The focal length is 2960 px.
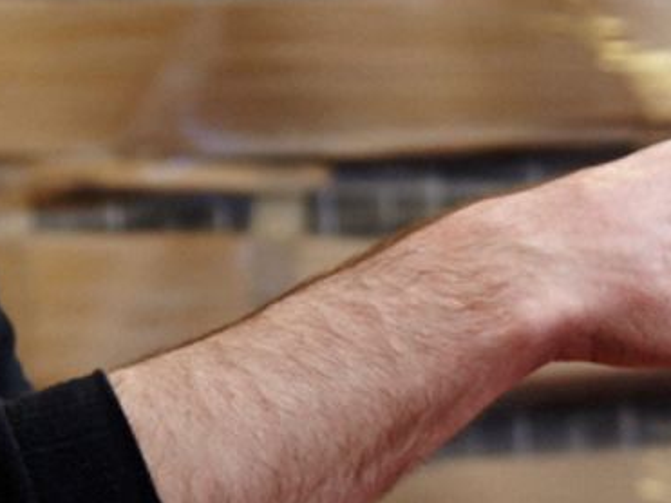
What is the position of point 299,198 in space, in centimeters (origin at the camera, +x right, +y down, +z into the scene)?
(-3, -5, 270)

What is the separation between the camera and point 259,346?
41.4 inches

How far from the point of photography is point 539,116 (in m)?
2.63

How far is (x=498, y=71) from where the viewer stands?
2.64 metres

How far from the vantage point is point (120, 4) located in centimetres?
271

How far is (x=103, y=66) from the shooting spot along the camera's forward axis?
107 inches

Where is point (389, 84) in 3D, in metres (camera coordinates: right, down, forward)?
(0.05, -0.15, 2.67)

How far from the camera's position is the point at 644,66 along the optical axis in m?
2.60

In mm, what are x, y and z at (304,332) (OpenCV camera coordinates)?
(-10, 28, 1055)

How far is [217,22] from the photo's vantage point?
8.84 feet

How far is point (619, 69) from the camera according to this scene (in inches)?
103

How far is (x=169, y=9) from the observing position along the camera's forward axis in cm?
270
